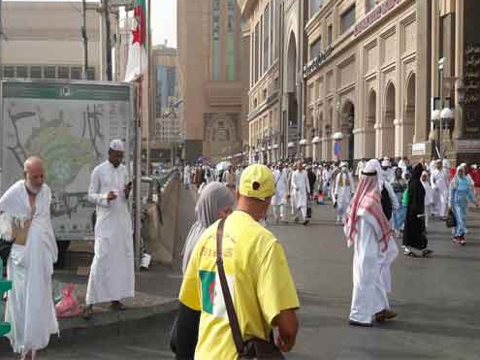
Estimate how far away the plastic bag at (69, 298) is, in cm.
627.7
